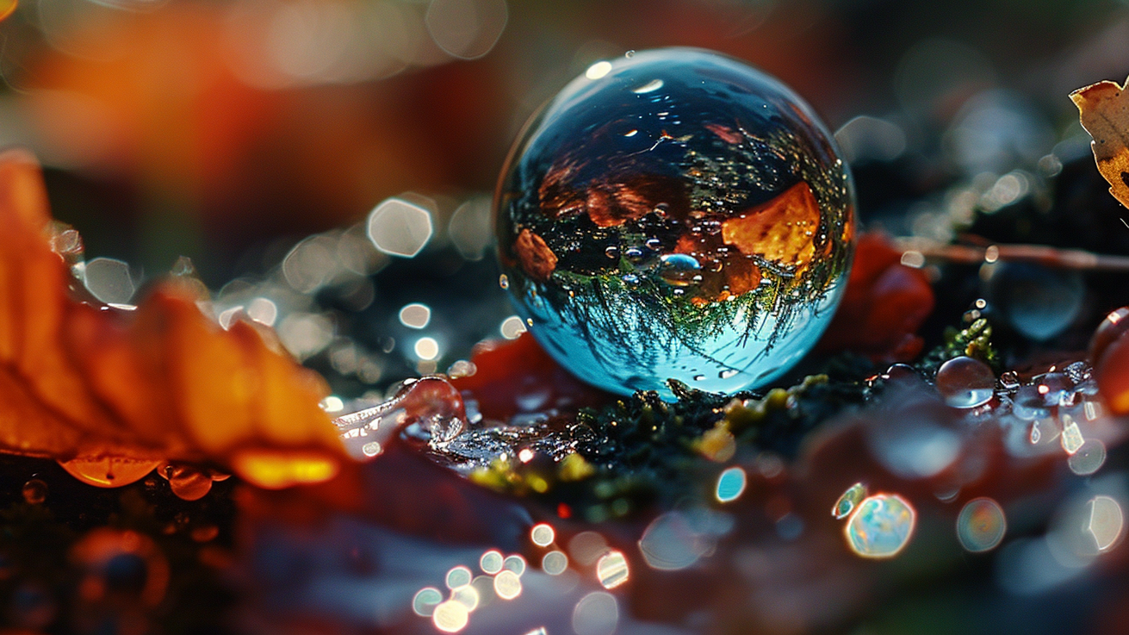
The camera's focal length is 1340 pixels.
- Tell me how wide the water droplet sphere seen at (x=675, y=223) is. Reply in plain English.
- Width-wise, the water droplet sphere seen at (x=675, y=223) comes in at 1.8 cm.
